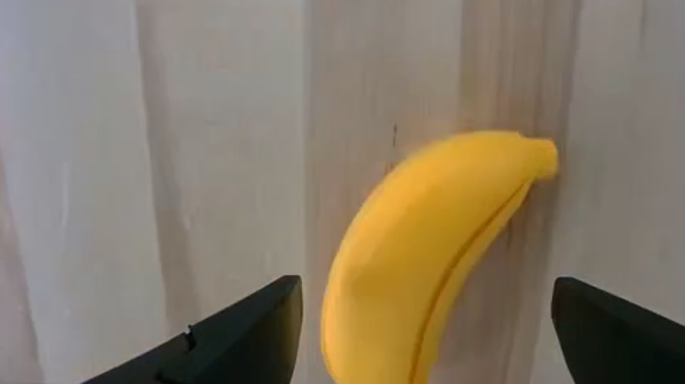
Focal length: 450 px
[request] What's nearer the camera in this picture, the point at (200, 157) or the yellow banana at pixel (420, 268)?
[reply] The yellow banana at pixel (420, 268).
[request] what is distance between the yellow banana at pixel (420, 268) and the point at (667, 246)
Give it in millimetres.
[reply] 97 mm.
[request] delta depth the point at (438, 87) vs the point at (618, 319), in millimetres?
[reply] 65 mm.
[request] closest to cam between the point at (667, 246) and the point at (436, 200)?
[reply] The point at (436, 200).
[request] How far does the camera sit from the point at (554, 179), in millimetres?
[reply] 145 mm.
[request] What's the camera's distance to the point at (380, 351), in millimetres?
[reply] 130 mm.
